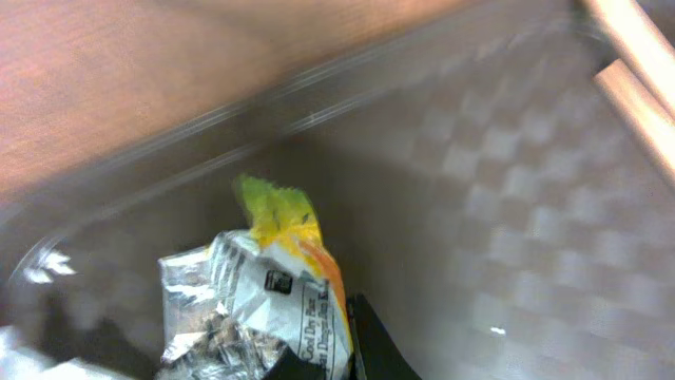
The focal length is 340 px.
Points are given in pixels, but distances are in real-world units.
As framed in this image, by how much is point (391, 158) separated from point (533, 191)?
0.054 m

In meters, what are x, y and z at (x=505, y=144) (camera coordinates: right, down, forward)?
(0.065, -0.018, 0.133)

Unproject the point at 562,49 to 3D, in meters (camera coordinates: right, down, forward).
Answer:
(0.093, -0.059, 0.142)

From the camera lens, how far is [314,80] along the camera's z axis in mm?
139

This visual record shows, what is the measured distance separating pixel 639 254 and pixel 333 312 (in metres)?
0.119

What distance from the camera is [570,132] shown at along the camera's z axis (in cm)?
13.3

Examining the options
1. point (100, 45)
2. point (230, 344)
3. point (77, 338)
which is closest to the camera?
point (230, 344)

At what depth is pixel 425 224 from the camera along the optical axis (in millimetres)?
127

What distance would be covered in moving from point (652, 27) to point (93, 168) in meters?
0.216

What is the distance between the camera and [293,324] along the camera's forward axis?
2.78 inches

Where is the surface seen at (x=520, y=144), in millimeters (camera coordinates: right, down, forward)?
(70, -18, 133)

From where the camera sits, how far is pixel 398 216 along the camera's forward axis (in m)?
0.128

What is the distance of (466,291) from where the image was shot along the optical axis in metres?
0.121

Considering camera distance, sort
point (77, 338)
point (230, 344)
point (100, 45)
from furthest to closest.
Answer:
point (100, 45) > point (77, 338) > point (230, 344)

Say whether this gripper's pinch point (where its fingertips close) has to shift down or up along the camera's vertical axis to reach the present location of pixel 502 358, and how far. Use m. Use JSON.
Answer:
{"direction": "down", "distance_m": 0.023}

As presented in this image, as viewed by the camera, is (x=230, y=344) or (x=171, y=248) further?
(x=171, y=248)

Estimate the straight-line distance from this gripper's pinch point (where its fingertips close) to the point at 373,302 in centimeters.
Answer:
2.9

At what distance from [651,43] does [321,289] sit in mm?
151

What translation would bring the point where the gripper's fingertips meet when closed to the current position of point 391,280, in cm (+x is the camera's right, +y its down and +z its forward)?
(1.9, -0.2, 2.7)

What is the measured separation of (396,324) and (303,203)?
0.053 meters

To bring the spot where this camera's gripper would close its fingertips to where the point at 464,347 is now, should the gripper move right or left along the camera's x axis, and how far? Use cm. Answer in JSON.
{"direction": "right", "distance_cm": 4.4}

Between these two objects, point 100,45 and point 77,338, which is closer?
point 77,338

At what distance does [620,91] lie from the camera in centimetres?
13.6

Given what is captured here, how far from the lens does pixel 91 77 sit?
147 millimetres

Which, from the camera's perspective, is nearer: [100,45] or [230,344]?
[230,344]

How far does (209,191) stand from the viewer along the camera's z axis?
13.1 centimetres
